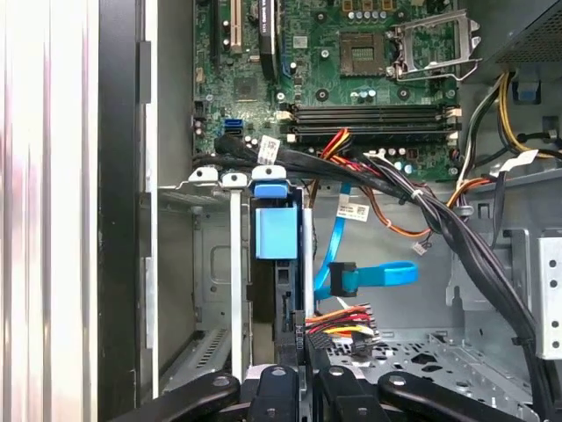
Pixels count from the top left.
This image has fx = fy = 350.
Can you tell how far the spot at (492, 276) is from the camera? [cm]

Close to 21.2 centimetres.

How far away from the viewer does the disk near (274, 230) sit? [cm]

Approximately 18.1 centimetres.

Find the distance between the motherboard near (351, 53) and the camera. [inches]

Looks like 12.8 inches.

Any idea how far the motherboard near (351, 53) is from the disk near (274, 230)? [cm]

They're about 22.7 centimetres apart.

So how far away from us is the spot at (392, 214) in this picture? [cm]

Around 33.4 centimetres.

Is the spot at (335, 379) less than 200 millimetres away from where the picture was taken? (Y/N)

Y.

